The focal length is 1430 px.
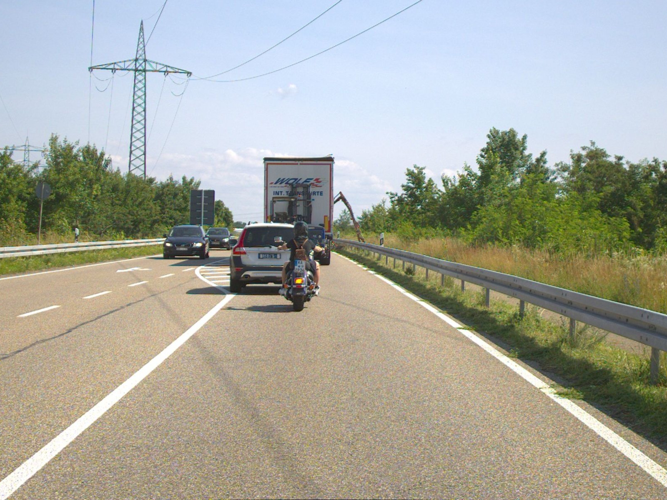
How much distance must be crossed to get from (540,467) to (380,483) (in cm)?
123

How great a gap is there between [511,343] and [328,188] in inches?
1366

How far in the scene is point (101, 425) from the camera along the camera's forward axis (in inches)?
421

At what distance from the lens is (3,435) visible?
10.1 metres

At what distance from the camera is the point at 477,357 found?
16455 millimetres

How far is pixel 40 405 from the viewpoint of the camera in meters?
11.8

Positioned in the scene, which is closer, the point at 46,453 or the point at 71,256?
the point at 46,453

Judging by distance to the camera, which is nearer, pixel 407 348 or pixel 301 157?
pixel 407 348

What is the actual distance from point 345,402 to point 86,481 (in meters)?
4.11

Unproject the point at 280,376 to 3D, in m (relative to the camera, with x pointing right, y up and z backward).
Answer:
(-0.53, -1.25, -14.33)

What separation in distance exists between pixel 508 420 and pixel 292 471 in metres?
3.01

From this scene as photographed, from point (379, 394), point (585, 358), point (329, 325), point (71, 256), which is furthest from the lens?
point (71, 256)

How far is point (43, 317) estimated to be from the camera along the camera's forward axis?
22.5 m

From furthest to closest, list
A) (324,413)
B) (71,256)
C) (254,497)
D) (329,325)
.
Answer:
1. (71,256)
2. (329,325)
3. (324,413)
4. (254,497)

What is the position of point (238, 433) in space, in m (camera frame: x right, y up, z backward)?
(-0.68, -1.32, -10.28)

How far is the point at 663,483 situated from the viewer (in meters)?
8.59

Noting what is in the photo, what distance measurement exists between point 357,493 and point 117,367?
23.5 ft

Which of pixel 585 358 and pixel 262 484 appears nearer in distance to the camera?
pixel 262 484

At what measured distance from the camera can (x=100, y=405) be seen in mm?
11838

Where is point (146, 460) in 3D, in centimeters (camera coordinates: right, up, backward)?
(-121, -135, -926)

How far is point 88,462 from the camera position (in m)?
9.01

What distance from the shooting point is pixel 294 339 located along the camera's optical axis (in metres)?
18.9

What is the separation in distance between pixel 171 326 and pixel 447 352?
17.5 ft
